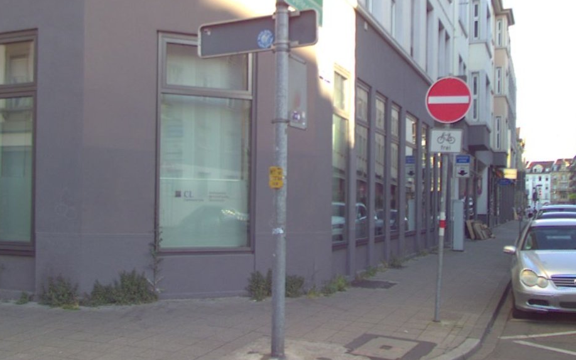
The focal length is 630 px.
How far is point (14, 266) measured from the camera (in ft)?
29.7

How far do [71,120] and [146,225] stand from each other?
175 cm

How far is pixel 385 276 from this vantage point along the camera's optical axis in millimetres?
12933

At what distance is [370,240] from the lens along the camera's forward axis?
12970 mm

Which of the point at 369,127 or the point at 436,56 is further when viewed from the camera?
the point at 436,56

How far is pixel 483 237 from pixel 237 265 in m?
22.1

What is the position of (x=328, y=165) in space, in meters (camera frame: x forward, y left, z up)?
(10.42, -0.67, 0.23)

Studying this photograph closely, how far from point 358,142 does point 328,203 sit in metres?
2.10

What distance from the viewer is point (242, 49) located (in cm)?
664

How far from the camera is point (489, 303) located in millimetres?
10078

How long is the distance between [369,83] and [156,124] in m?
5.38

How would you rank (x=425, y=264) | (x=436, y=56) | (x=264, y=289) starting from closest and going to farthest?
(x=264, y=289), (x=425, y=264), (x=436, y=56)

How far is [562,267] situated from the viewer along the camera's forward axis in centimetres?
869

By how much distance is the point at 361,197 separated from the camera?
42.0ft

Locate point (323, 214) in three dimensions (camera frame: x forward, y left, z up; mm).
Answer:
(10125, -559, -543)

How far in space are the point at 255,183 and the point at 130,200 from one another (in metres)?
1.91

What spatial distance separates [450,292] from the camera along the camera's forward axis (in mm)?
10963

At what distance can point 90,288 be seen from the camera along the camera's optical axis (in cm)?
854

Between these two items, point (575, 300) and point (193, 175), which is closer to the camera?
point (575, 300)

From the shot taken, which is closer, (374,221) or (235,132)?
(235,132)

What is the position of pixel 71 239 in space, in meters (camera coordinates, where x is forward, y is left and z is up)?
(8.52, 2.97, -0.79)

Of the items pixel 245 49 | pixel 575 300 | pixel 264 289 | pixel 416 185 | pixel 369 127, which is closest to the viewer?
pixel 245 49

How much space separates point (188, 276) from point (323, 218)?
248cm
